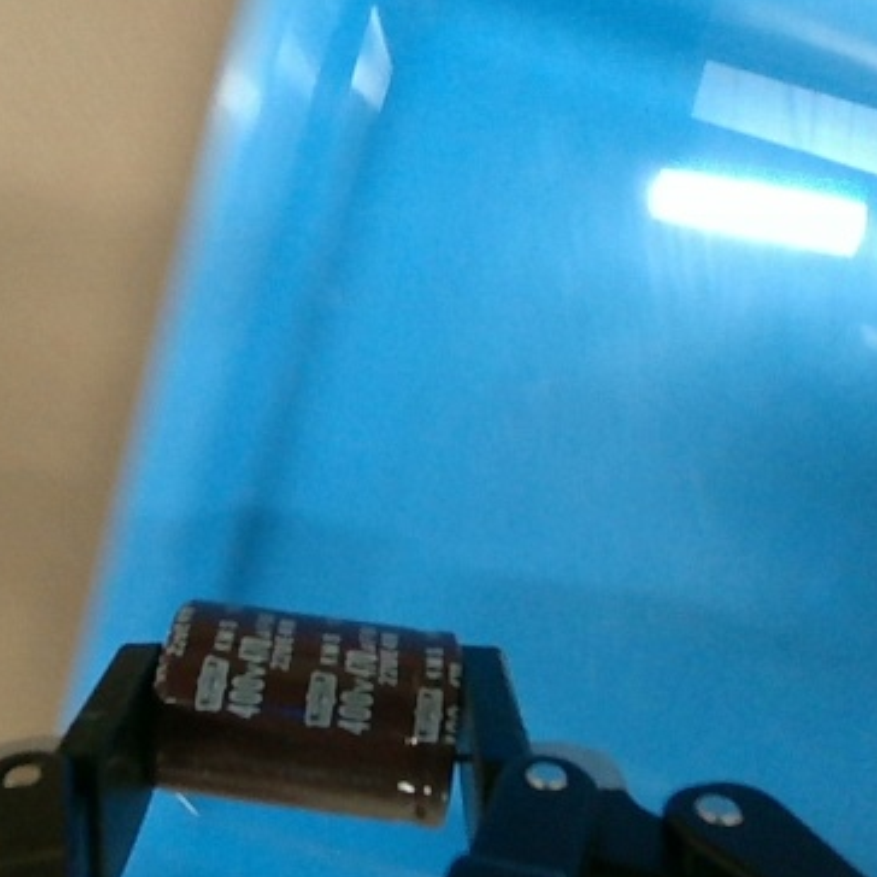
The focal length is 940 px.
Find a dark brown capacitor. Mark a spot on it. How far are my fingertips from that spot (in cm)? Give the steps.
Where the fingertips would meet: pixel (308, 726), depth ≈ 16.4 cm
Dark brown capacitor: pixel (287, 707), depth ≈ 13.6 cm
Ahead = object depth − fingertip depth = 13.6 − 16.4 = -2.8 cm
Right of the fingertips ≈ -0.1 cm
Down from the fingertips ≈ -1.4 cm
Distance = √(ahead² + right² + down²) = √((-2.8)² + (-0.1)² + (-1.4)²) = 3.1 cm
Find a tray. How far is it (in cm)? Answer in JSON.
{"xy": [644, 328], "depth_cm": 22.0}
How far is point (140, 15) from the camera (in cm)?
21.8
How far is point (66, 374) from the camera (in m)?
0.232
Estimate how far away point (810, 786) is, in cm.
23.3
